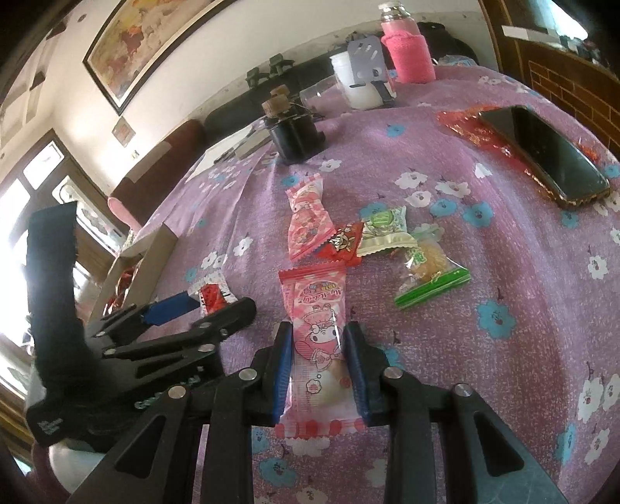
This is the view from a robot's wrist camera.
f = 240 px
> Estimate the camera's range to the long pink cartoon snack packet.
It's roughly 12.0 centimetres from the lens.
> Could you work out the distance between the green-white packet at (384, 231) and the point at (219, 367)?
They're about 11.5 centimetres apart.
